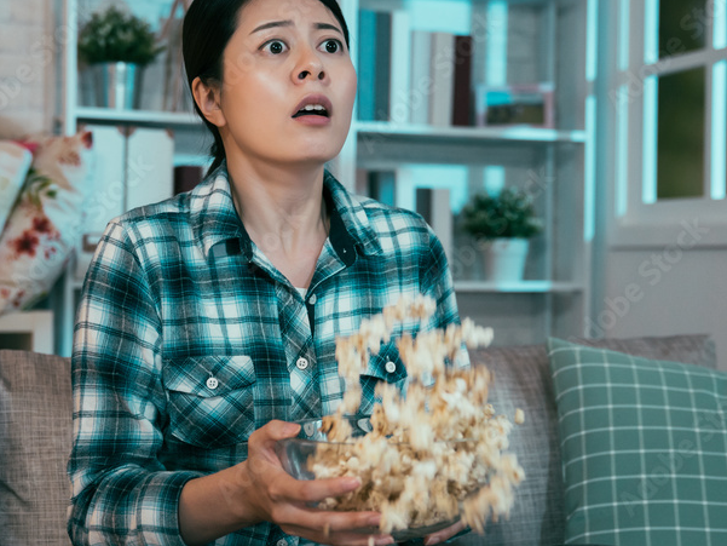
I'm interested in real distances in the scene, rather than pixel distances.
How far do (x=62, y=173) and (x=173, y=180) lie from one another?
1.71 feet

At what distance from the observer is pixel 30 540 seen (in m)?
1.42

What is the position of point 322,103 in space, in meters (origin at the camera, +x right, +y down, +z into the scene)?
(-0.05, -0.22, 1.34)

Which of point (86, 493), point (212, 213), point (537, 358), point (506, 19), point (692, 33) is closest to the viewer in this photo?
point (86, 493)

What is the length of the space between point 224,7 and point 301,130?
0.76ft

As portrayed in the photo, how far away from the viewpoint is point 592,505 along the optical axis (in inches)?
60.5

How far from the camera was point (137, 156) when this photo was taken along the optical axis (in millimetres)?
2772

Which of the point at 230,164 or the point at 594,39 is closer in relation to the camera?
the point at 230,164

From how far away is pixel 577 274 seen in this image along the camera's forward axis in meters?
3.35

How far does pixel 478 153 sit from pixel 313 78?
2.25m

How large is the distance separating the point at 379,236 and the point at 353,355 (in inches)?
20.1

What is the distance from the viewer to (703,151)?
2.96 metres

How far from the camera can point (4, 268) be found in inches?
93.3

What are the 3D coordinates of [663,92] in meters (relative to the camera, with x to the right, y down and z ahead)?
(0.92, -0.55, 3.13)

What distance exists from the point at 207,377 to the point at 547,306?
2.46 meters

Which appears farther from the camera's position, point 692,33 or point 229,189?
point 692,33

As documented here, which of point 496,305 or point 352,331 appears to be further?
point 496,305

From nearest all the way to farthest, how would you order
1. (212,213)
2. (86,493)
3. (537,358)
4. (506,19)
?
(86,493), (212,213), (537,358), (506,19)

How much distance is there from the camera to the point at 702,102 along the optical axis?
2974 mm

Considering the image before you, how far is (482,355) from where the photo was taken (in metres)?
1.74

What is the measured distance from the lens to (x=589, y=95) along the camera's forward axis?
3.34m

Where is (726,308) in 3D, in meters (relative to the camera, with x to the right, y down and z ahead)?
(0.97, 0.09, 2.74)

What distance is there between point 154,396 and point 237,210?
1.03 ft
